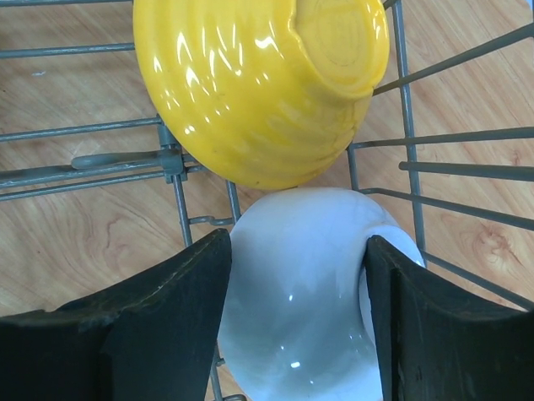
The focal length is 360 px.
Input: Would the gripper have to move left or right to meet the scalloped yellow plate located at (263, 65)?
Output: left
Input: What's the approach-axis offset to the scalloped yellow plate from the fingertips?
Output: 35 mm
